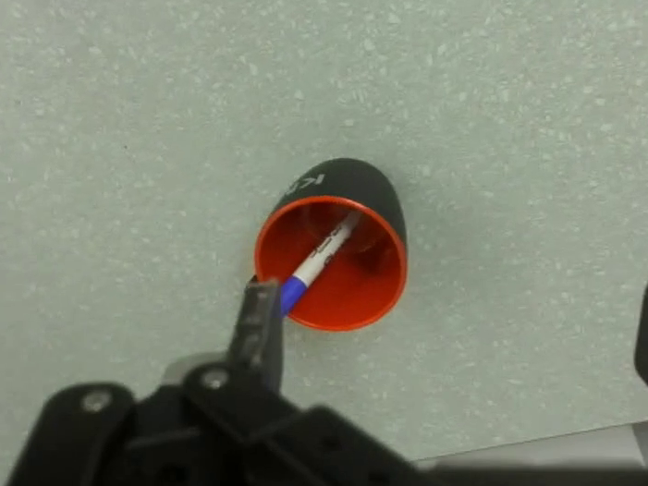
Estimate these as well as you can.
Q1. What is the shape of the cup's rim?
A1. The rim of the cup is round.

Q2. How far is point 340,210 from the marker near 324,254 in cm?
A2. The estimated distance from the marker near 324,254 to point 340,210 is 5.3 cm.

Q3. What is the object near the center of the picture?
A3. It is a cup with a dark exterior and a red-orange interior.

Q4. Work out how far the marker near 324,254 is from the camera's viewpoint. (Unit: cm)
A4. The marker near 324,254 appears at a camera distance of 40.5 cm.

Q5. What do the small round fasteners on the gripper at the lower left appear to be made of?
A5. Metal

